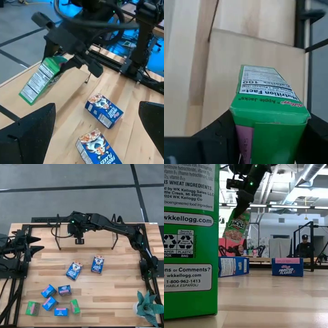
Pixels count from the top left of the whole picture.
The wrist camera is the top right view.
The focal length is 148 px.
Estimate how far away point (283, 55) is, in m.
0.298
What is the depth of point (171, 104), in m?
0.261
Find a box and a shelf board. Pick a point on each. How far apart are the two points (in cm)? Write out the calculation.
Box: pixel (268, 105), depth ≈ 7.4 cm
Shelf board: pixel (252, 54), depth ≈ 27.5 cm
Difference across the image ≈ 6.4 cm
Depth difference = 27.5 - 7.4 = 20.1 cm
Straight-line distance = √(difference across the image² + depth difference²) = √(6.4² + 20.1²) = 21.1 cm
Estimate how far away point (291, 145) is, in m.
0.072
